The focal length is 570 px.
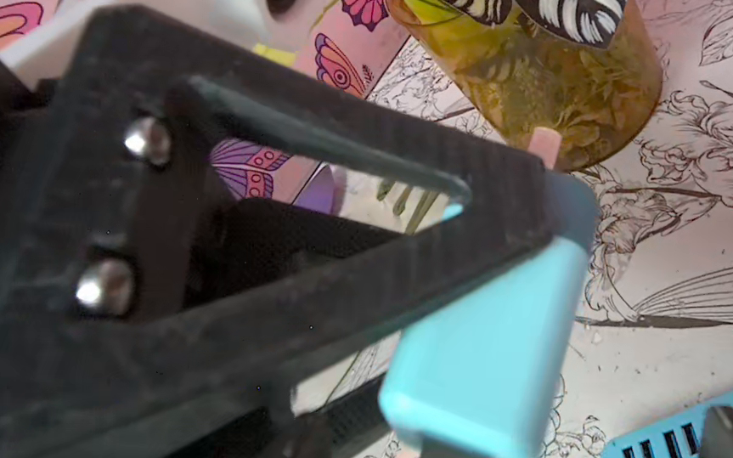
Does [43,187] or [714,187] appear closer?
[43,187]

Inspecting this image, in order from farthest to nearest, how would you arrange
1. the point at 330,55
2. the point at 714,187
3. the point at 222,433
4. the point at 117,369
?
the point at 330,55
the point at 714,187
the point at 222,433
the point at 117,369

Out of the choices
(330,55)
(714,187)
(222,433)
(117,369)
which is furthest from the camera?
(330,55)

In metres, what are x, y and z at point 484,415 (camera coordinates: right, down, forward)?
(0.017, 0.024, 0.085)

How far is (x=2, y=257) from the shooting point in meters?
0.083

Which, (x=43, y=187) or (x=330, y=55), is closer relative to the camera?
(x=43, y=187)

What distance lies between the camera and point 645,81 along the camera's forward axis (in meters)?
0.390

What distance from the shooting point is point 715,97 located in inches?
14.40

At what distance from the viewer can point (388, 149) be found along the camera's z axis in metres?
0.096

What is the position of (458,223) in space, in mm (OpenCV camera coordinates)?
(15, -1, 90)

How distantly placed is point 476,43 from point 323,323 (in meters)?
0.304

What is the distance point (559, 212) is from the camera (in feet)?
0.306

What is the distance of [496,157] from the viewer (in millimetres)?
94

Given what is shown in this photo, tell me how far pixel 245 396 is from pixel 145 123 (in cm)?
3.9

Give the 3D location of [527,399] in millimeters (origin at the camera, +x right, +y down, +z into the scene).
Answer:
(24, 23, 85)

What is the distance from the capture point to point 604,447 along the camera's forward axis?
0.316 meters

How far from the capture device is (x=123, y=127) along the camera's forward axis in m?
0.094

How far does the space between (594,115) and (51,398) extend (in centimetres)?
38.3

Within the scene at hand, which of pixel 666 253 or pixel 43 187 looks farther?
pixel 666 253

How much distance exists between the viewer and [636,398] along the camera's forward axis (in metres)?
0.314

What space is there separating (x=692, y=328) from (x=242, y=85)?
303 millimetres

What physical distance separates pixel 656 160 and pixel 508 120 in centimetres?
11.3

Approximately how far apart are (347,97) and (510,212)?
0.033m
